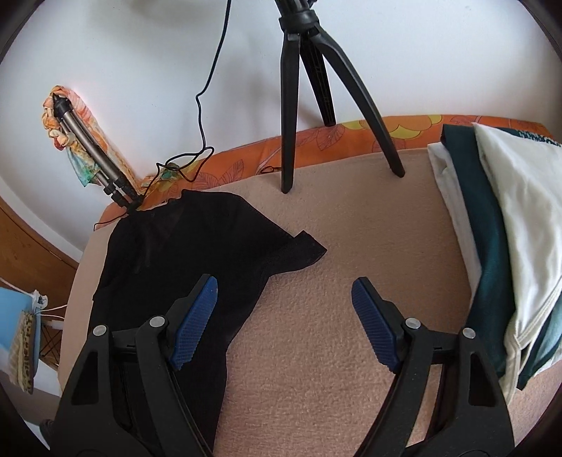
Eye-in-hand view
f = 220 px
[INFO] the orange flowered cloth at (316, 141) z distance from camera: 276 mm
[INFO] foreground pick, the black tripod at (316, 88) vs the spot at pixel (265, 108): the black tripod at (316, 88)
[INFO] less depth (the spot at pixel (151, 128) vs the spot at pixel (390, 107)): the spot at pixel (390, 107)
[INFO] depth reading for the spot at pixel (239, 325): 163 mm
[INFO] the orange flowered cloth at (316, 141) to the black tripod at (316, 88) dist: 81 mm
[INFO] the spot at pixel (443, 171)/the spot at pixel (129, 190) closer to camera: the spot at pixel (443, 171)
